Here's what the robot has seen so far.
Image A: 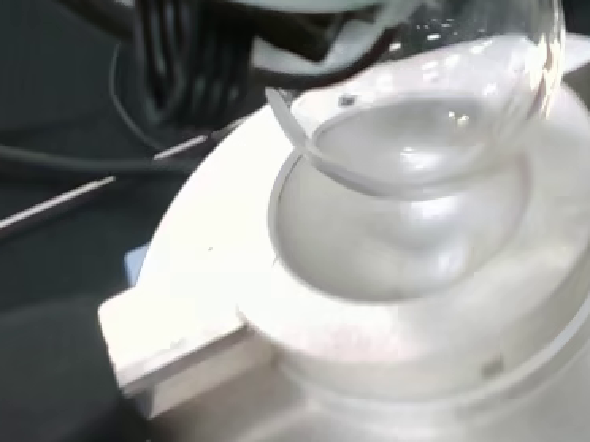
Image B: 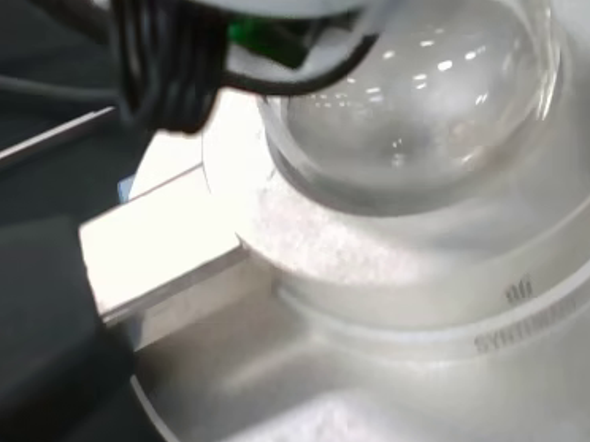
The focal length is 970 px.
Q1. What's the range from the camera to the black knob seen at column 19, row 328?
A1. The picture puts the black knob seen at column 19, row 328 at a depth of 16.5 cm.

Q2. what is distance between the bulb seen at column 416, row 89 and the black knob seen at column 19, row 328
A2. The estimated distance from the black knob seen at column 19, row 328 to the bulb seen at column 416, row 89 is 7.8 cm.

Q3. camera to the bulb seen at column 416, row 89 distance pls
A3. Along the camera's viewing axis, the bulb seen at column 416, row 89 is 14.6 cm out.

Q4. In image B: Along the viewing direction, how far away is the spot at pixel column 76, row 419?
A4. The depth of the spot at pixel column 76, row 419 is 16.8 cm.

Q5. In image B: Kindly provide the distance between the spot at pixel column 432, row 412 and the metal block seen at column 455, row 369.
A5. The segment joining the spot at pixel column 432, row 412 and the metal block seen at column 455, row 369 has a length of 0.8 cm.

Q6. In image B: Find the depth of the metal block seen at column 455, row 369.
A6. From the lens, the metal block seen at column 455, row 369 is about 16.2 cm away.

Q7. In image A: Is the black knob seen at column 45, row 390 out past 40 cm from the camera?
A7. no

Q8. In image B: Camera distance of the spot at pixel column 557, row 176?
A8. As far as I can tell, the spot at pixel column 557, row 176 is 14.6 cm from the camera.

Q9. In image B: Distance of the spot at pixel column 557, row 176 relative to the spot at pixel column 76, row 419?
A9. The distance of the spot at pixel column 76, row 419 from the spot at pixel column 557, row 176 is about 9.0 cm.

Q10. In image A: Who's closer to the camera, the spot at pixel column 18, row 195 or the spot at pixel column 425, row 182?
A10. Out of the spot at pixel column 18, row 195 and the spot at pixel column 425, row 182, closest to the camera is the spot at pixel column 425, row 182.

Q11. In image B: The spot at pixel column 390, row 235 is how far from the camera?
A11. The range from the camera to the spot at pixel column 390, row 235 is 15.1 cm.

